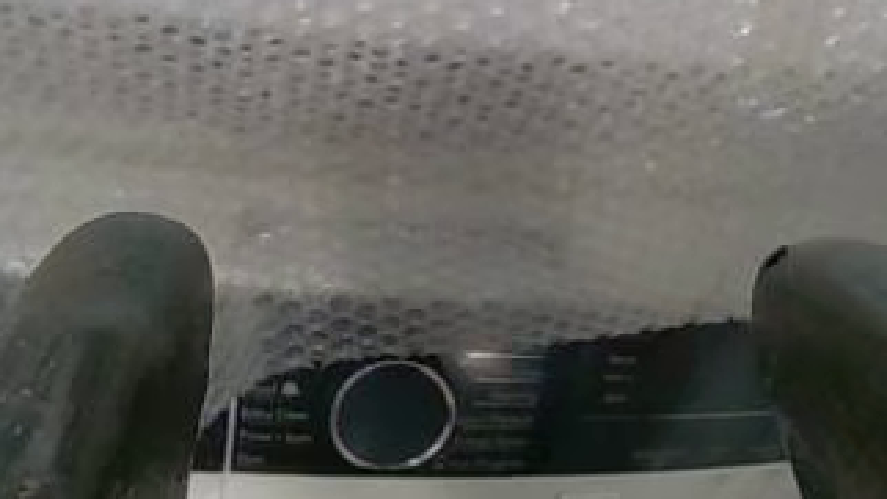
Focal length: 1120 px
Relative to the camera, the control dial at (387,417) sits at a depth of 451 millimetres.
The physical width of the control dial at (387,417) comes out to 53 millimetres.
